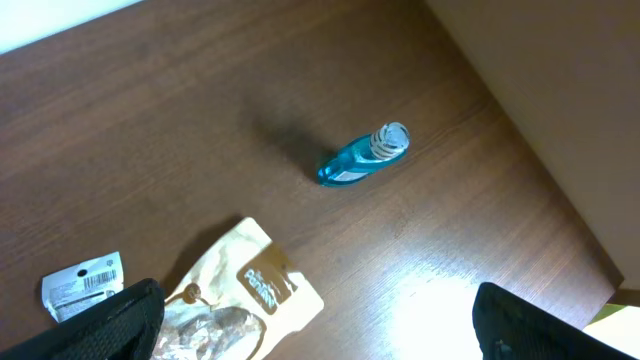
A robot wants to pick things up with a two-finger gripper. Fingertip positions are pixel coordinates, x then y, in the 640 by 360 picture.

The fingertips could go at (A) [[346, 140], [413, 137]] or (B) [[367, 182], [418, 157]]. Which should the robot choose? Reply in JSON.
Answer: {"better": "A", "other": "slips"}

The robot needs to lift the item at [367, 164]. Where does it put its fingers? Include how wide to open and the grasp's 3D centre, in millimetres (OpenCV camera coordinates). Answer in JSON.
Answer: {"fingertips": [[377, 173], [388, 120]], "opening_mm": 61, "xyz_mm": [69, -34, 341]}

